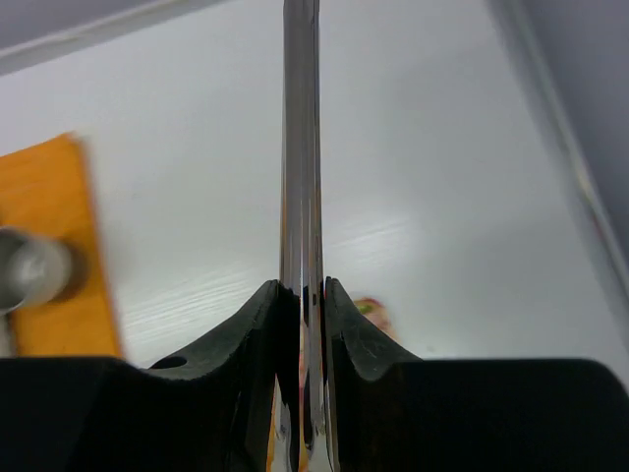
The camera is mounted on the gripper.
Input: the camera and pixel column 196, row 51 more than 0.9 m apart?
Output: No
